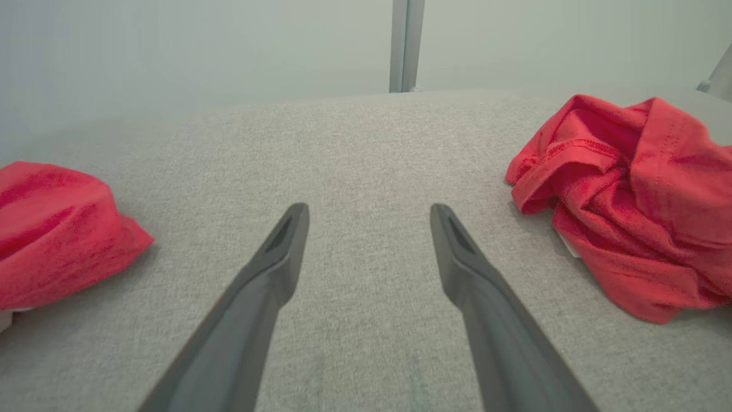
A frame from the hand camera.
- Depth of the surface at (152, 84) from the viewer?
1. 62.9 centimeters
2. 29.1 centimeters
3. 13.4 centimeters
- 1
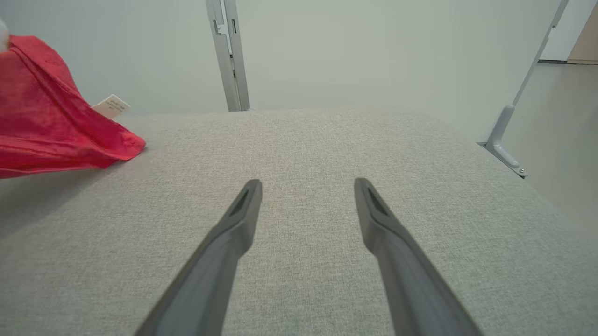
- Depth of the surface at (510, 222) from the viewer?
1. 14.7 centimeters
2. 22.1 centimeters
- 2
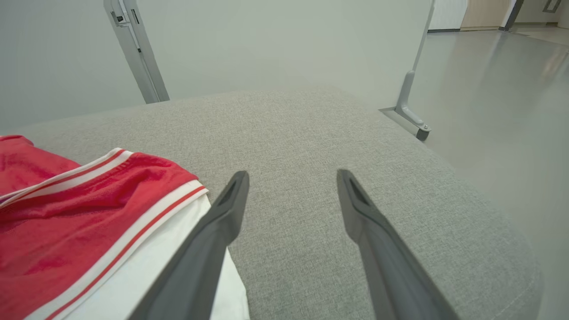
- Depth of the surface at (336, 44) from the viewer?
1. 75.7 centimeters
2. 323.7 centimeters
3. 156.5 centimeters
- 1
